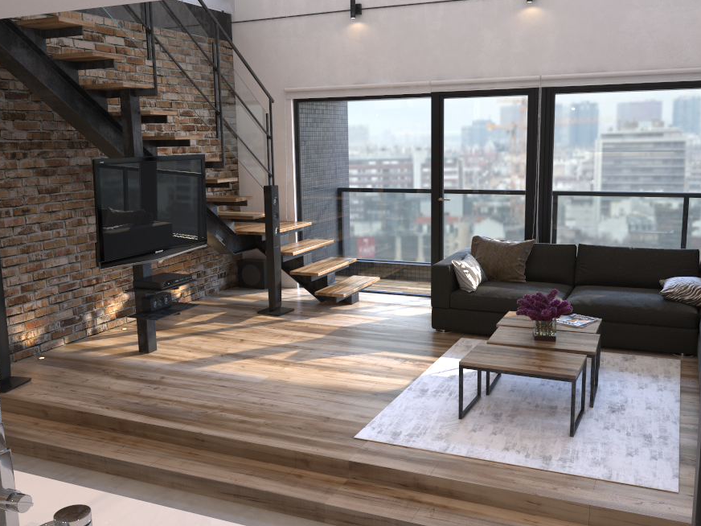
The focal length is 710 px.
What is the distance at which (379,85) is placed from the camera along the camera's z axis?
23.2 ft

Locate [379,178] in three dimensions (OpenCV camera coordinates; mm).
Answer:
(303, -873, 7340)

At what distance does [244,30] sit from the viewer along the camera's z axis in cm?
764

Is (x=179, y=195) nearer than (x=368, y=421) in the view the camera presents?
No

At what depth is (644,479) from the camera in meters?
3.36

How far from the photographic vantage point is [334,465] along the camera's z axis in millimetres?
3691

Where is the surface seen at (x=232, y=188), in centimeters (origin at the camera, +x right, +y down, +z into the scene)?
(-130, -82, 788)

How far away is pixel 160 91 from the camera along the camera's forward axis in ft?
22.1

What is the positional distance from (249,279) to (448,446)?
4.52m

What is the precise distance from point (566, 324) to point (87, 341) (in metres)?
3.83

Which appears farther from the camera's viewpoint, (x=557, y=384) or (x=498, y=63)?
(x=498, y=63)

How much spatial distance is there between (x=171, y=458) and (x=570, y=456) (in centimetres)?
214

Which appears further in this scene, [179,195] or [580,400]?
[179,195]

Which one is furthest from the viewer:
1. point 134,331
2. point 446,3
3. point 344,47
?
point 344,47

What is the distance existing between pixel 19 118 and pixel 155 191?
45.1 inches

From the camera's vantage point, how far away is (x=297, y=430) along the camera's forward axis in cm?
403

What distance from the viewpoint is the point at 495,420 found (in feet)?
13.5

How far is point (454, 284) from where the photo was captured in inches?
236

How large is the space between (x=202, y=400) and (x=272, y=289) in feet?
7.50

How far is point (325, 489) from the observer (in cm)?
356

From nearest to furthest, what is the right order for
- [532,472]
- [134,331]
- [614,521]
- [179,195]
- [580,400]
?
[614,521]
[532,472]
[580,400]
[179,195]
[134,331]

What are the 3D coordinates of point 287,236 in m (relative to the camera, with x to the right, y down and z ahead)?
(-0.65, -0.27, 7.40)

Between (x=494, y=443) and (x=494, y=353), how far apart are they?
23.8 inches
